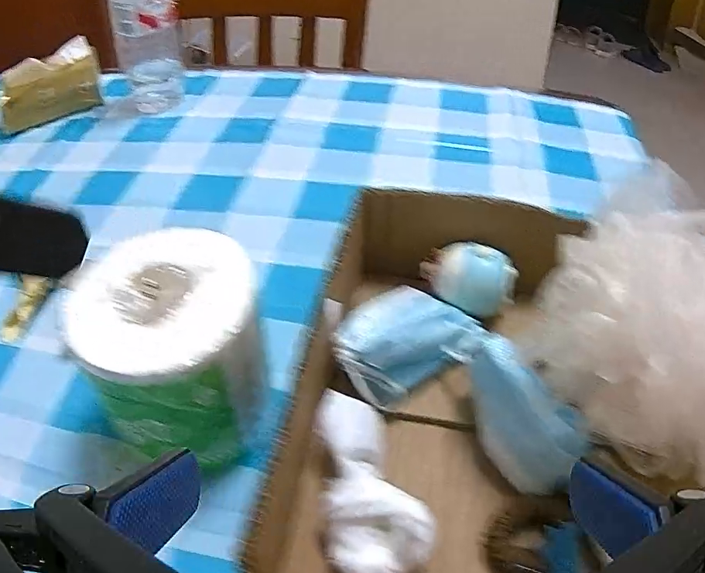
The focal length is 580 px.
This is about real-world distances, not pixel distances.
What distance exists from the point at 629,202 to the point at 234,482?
25.2cm

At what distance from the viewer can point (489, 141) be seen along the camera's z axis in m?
0.557

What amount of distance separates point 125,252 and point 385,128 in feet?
1.157

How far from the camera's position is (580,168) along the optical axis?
527 mm

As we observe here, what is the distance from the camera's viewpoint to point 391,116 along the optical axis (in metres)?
0.593

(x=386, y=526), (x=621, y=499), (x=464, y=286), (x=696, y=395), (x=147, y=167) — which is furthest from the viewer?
(x=147, y=167)

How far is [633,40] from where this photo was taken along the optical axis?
3.020m

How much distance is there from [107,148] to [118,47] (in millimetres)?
116

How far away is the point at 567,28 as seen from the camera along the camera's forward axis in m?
3.020

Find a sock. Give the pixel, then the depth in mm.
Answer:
(369, 512), 240 mm

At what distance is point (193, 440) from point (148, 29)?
45.8cm

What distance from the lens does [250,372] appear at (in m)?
0.278

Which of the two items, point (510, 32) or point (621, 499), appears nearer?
point (621, 499)

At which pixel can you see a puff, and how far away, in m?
(662, 351), 0.196 m

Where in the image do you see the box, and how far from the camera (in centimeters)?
(453, 225), 35.9 centimeters

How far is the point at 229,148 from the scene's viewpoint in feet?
1.794

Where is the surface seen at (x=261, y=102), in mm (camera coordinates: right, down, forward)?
(-104, -206, 620)

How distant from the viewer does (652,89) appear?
253.0 centimetres

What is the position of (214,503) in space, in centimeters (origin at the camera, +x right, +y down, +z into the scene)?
(-7.5, 11.5, 28.7)

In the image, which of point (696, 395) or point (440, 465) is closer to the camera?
point (696, 395)
